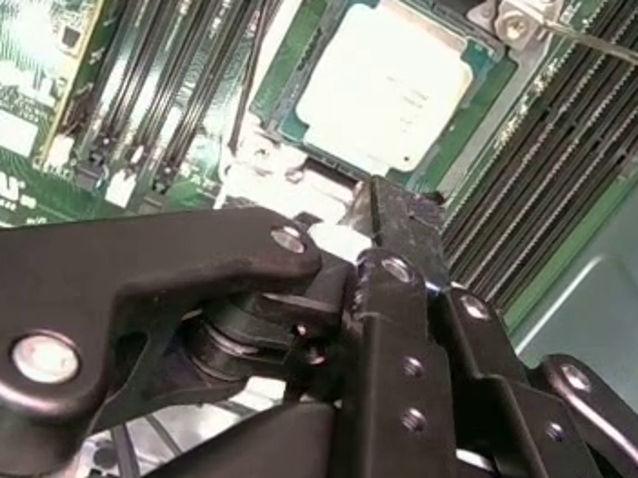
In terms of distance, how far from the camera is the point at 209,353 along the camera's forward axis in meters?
0.107

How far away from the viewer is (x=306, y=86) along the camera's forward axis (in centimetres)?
21.4

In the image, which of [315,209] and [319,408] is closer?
[319,408]

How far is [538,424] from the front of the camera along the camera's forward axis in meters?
0.094

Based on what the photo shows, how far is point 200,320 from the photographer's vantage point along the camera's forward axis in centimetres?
10.7

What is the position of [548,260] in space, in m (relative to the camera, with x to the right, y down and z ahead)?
(0.080, 0.008, 0.248)

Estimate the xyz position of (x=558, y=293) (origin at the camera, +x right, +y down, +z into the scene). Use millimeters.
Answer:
(85, 19, 251)

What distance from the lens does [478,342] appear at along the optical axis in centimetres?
11.8

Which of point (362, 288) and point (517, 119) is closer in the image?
point (362, 288)

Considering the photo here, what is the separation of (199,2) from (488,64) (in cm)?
8.6

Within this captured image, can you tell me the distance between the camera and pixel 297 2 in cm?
20.8

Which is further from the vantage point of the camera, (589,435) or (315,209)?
(315,209)

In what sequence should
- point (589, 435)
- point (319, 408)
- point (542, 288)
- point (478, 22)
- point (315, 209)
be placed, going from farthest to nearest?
point (542, 288), point (315, 209), point (478, 22), point (589, 435), point (319, 408)

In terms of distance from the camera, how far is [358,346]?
9.5 centimetres

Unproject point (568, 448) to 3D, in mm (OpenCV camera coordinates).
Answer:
(33, 27, 92)

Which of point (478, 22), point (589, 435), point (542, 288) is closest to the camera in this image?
point (589, 435)

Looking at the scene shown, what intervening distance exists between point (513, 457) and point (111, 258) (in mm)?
56

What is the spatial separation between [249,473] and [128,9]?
16.8 cm

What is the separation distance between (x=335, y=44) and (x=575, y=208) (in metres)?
0.097

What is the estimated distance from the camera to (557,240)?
244mm

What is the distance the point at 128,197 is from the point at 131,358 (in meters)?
0.130

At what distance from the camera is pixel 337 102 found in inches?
8.48

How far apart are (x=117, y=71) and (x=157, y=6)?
2.3 cm
